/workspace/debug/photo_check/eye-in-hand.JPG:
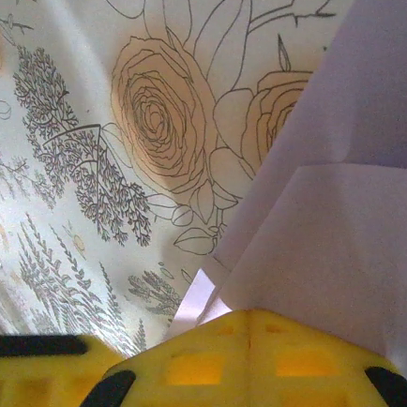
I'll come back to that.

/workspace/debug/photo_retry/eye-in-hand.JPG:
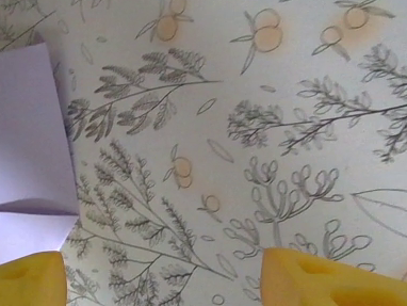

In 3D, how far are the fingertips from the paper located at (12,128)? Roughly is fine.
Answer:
About 19 centimeters
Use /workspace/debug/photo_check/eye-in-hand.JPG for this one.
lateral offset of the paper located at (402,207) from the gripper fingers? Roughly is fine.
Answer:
Right 2 centimeters
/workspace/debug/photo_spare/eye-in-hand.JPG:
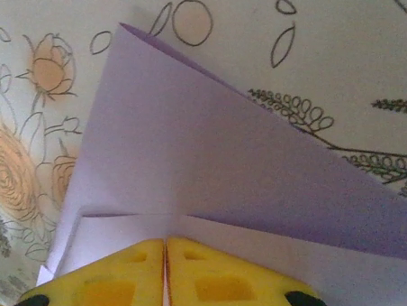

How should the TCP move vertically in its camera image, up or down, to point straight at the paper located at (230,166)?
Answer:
Up
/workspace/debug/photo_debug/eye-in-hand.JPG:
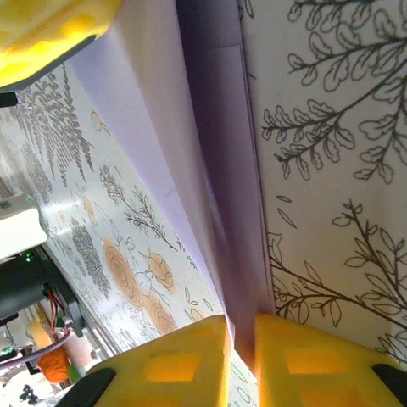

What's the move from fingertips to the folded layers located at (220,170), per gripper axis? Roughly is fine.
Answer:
Left 1 centimeter, up 4 centimeters, forward 1 centimeter
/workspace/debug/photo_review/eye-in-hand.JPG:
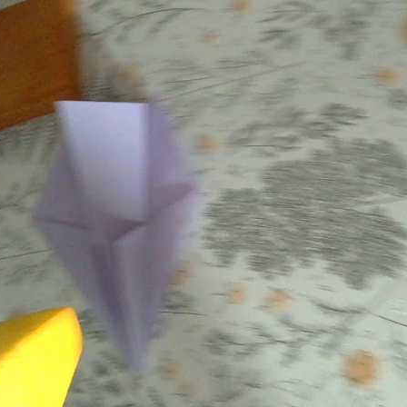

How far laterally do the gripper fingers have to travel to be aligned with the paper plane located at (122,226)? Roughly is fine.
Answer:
Left 10 centimeters
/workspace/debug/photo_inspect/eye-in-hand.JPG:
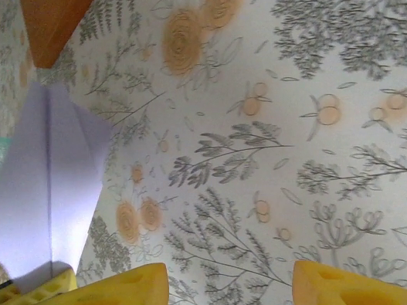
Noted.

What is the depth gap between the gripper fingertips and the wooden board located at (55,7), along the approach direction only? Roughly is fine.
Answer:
About 28 centimeters
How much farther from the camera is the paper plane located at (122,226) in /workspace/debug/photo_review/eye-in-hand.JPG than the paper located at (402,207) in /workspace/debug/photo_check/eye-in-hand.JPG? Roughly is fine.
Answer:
22 centimeters
